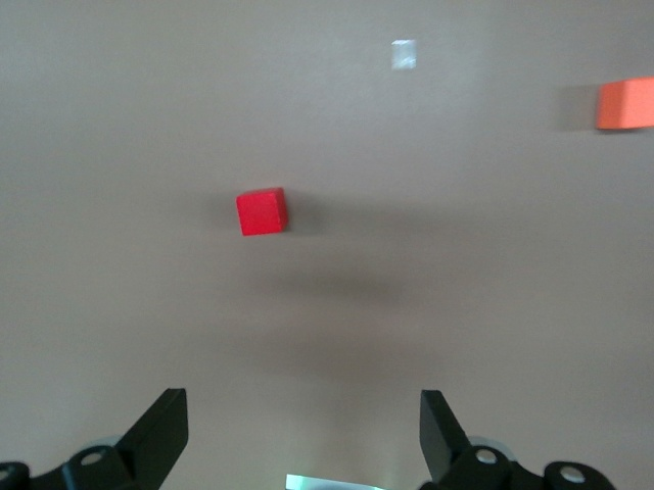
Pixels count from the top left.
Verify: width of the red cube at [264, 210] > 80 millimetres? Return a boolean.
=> false
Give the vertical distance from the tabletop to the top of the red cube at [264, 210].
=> approximately 46 millimetres
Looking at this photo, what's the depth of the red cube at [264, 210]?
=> approximately 473 millimetres
